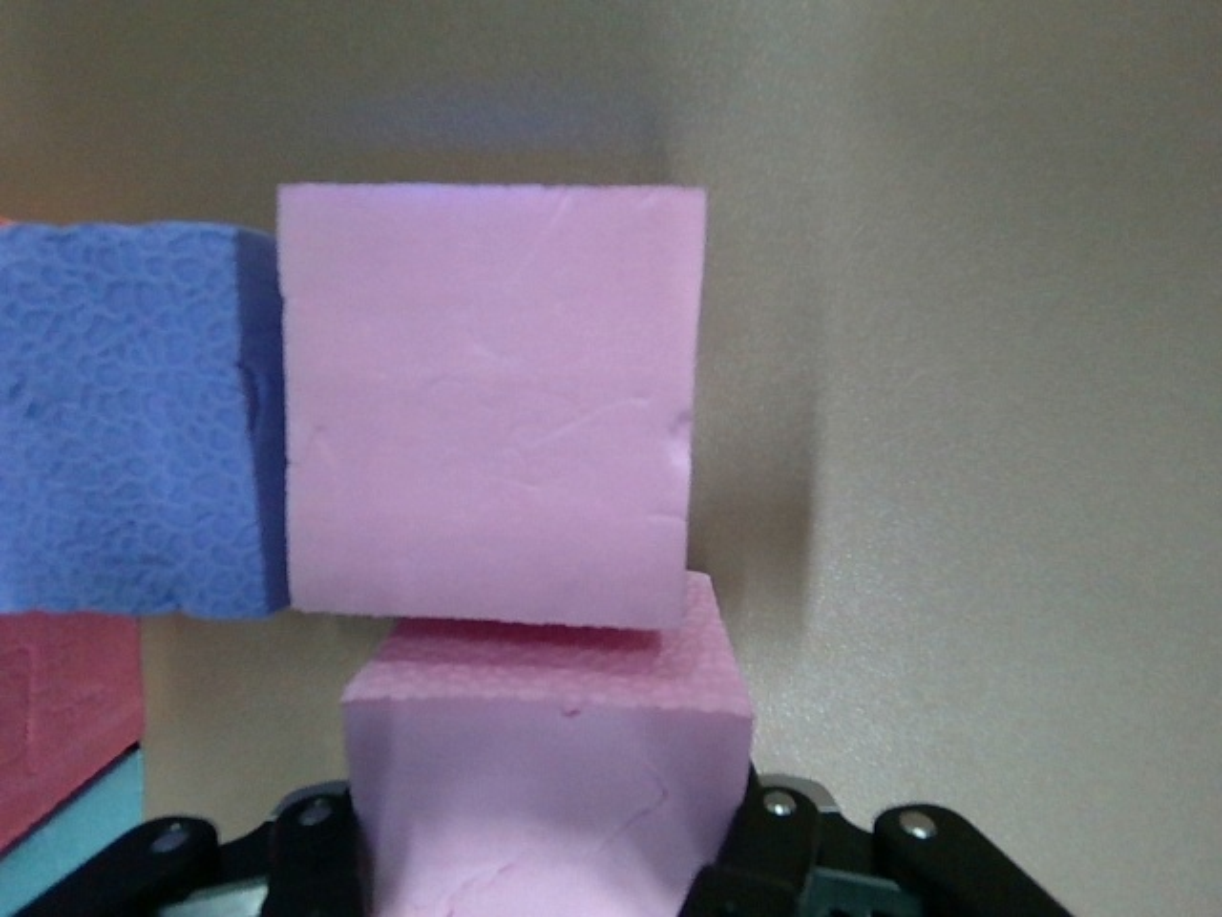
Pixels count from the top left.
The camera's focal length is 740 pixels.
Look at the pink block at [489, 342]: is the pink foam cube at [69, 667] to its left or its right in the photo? Left
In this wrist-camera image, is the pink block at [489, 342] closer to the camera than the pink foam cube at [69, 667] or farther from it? Closer
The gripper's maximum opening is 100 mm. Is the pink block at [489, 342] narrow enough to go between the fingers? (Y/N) Y
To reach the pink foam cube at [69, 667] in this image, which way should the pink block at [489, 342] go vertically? Down
